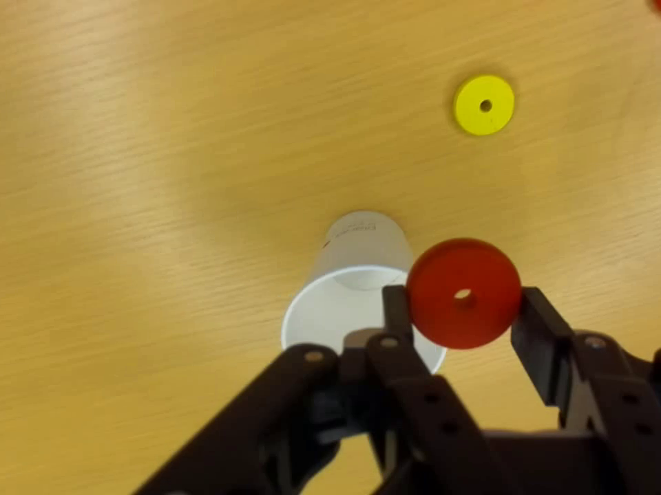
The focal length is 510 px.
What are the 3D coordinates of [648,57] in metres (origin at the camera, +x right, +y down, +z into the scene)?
(0.191, -0.114, 0.290)

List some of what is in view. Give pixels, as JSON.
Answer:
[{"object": "orange ring", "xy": [465, 326]}]

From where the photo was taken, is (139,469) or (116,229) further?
(139,469)

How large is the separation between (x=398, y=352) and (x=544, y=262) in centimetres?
27.4

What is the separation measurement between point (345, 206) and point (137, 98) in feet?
0.481

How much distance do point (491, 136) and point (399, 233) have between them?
0.086 meters

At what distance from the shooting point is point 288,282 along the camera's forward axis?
1.241ft

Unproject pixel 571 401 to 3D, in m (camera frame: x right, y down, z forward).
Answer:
(0.058, 0.037, 0.117)

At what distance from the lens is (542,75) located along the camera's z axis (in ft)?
0.983

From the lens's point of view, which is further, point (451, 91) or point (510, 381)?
point (510, 381)

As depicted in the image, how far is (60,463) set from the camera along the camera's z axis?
0.481m

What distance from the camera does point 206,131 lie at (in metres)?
0.331

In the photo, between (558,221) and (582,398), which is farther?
(558,221)

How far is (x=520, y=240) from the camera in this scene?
35.0 centimetres

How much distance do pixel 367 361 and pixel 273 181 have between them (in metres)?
0.239

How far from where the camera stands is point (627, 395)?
0.093m

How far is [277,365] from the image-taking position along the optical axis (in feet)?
0.383

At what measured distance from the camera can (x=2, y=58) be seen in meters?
0.321
